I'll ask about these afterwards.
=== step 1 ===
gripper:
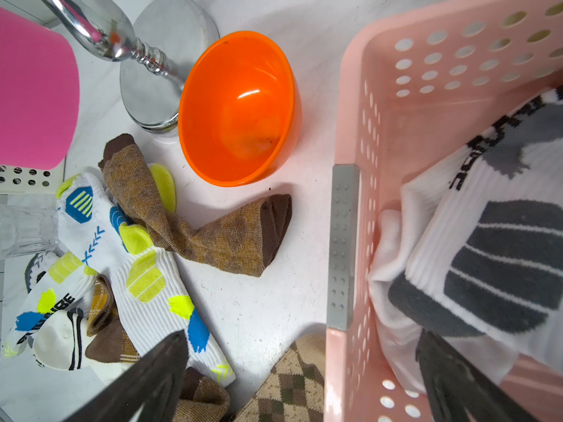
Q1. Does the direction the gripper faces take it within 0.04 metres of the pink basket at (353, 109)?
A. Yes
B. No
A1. B. No

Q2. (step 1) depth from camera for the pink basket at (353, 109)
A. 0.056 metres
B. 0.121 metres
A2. B. 0.121 metres

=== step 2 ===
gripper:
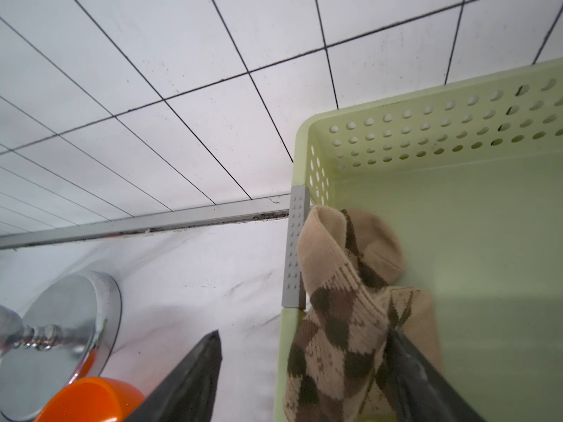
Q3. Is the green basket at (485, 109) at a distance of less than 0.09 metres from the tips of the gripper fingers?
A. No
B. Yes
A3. A. No

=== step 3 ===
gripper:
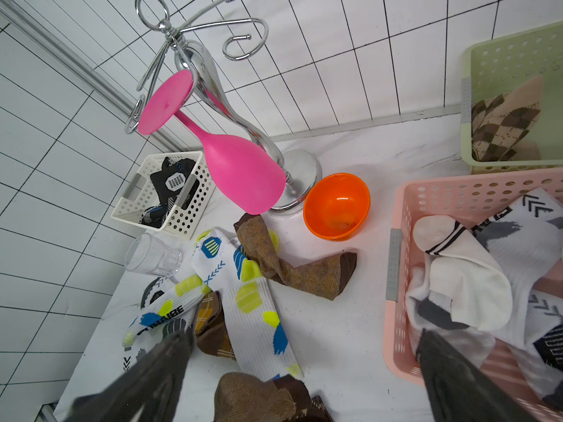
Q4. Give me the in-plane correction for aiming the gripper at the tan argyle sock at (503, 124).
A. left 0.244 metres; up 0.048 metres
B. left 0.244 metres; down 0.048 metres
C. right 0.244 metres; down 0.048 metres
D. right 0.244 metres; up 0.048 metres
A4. D. right 0.244 metres; up 0.048 metres

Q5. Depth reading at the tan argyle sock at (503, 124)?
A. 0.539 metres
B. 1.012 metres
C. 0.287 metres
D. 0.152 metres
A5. C. 0.287 metres

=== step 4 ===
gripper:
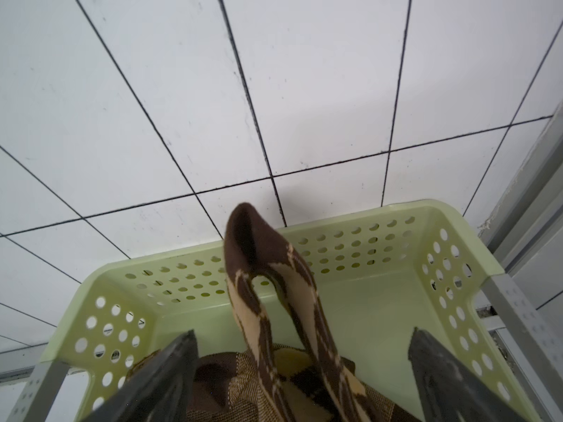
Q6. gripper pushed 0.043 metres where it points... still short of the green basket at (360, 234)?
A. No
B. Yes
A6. B. Yes

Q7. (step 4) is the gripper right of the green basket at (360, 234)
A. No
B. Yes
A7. A. No

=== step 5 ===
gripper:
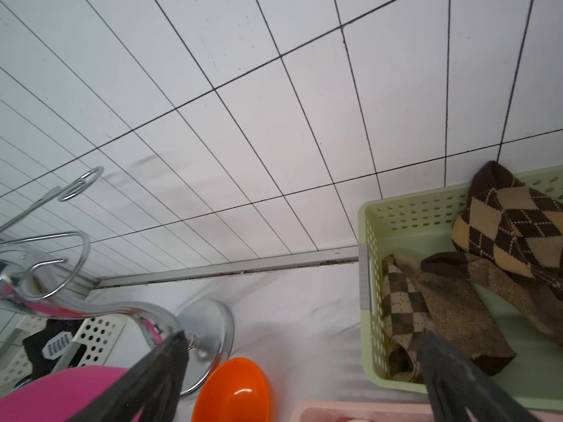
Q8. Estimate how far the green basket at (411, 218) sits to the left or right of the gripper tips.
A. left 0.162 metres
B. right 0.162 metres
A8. B. right 0.162 metres

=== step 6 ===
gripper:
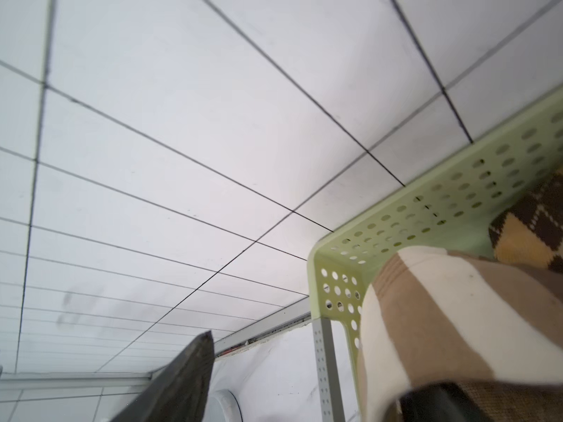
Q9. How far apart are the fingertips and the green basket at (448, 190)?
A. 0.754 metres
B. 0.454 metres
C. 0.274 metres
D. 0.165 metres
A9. D. 0.165 metres

